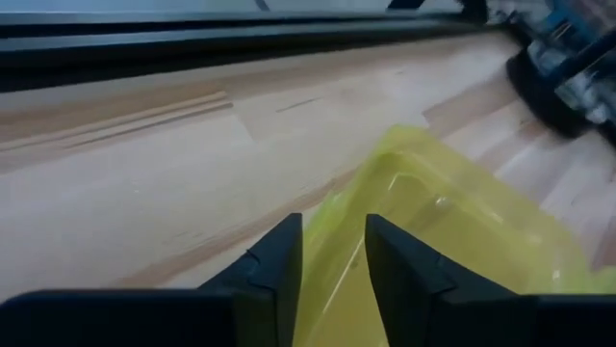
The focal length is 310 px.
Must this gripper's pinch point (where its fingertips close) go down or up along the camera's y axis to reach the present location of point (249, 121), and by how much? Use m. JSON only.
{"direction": "up", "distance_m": 0.047}

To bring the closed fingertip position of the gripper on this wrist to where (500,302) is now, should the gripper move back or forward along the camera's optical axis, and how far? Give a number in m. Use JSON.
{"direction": "back", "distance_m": 0.068}

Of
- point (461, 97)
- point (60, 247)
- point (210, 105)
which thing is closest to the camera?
point (60, 247)

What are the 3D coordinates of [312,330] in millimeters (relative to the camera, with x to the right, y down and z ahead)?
(1, 61, 123)

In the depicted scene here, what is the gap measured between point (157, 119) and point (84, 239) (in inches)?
2.32

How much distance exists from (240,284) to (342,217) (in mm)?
102

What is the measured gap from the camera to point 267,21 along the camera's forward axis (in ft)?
0.63

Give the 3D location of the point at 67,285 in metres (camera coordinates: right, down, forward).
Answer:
(-0.075, 0.034, 0.096)

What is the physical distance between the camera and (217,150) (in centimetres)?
14.5

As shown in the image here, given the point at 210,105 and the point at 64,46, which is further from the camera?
the point at 210,105

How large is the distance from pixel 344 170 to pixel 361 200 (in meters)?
0.02

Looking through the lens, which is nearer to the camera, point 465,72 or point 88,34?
point 88,34

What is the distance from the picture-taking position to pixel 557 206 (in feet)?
0.89

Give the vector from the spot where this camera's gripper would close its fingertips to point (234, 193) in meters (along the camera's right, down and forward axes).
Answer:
(-0.044, -0.011, 0.029)

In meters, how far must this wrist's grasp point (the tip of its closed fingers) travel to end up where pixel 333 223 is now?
0.04

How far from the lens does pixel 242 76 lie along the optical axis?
0.17 m

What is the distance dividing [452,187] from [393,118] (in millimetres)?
63

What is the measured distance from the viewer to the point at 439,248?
0.18 m

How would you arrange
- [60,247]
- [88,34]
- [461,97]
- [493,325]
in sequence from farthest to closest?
[461,97] > [88,34] > [60,247] > [493,325]

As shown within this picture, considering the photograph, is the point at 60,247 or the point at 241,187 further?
the point at 241,187

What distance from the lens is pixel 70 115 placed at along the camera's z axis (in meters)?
0.12

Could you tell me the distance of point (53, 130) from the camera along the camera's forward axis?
11.6cm

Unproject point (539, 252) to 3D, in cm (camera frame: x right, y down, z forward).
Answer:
(16.5, 5.5, 22.2)

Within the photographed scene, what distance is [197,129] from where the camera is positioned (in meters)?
0.15

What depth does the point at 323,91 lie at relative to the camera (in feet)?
0.67

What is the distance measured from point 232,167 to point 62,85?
7.5 cm

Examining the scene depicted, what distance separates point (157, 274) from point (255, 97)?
103 mm
